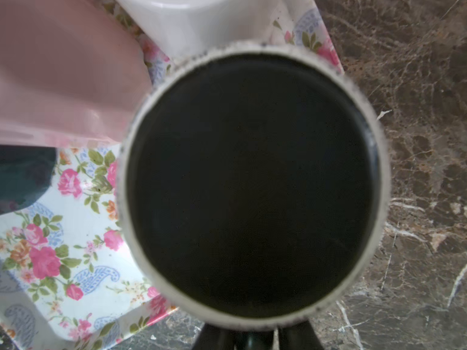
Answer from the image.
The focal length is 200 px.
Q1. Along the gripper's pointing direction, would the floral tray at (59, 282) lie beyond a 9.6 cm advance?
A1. no

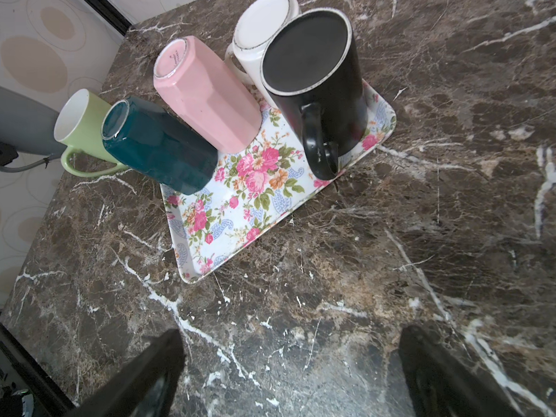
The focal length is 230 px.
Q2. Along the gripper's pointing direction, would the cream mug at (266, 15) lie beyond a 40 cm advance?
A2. no

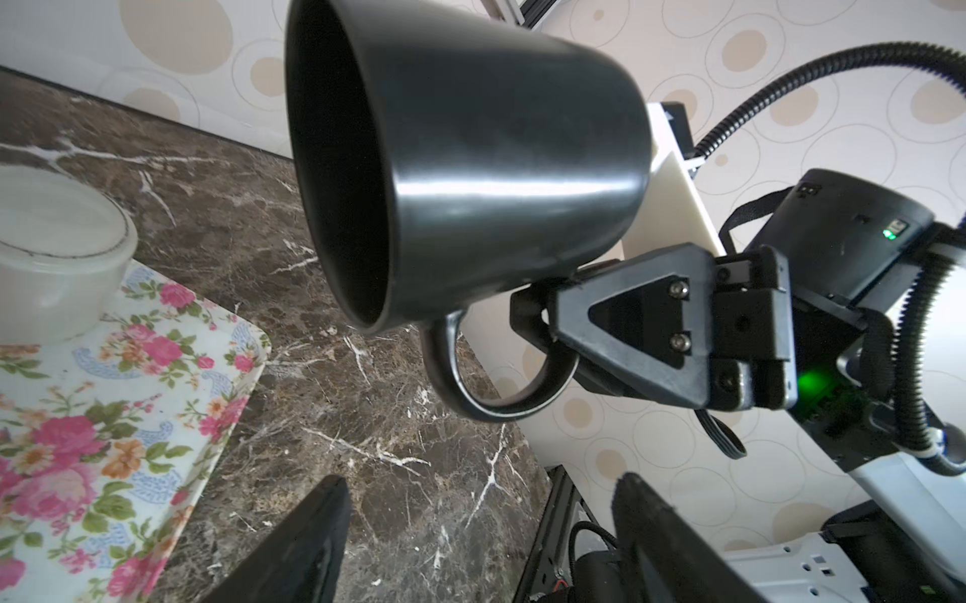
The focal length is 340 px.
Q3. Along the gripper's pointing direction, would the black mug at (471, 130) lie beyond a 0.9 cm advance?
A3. yes

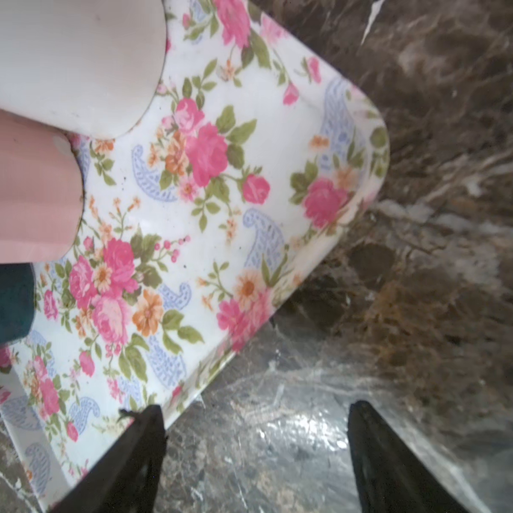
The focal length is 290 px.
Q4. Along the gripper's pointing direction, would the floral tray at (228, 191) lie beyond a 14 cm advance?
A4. no

